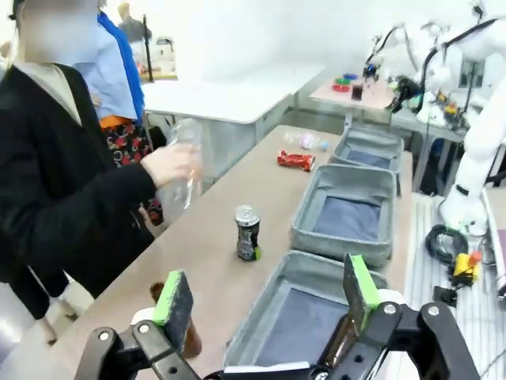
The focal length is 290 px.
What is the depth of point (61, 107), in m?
0.481
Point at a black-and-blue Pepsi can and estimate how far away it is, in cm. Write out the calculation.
Position in the image: (247, 233)
Edges: (238, 232), (258, 232)
Apparent size = 258 − 238 = 20 px
Actual size ≈ 4.1 cm
Depth = focal length × actual size / apparent size = 290 × 4.1 / 20 = 59.5 cm
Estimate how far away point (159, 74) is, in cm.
221.8
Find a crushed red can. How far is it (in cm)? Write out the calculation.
Position in the image: (294, 161)
Edges: (277, 156), (313, 164)
Apparent size = √((313 − 277)² + (164 − 156)²) = 37 px
Actual size ≈ 12.3 cm
Depth = focal length × actual size / apparent size = 290 × 12.3 / 37 = 96.4 cm
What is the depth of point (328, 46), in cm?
323.0
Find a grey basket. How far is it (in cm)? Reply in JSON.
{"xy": [368, 142], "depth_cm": 102.4}
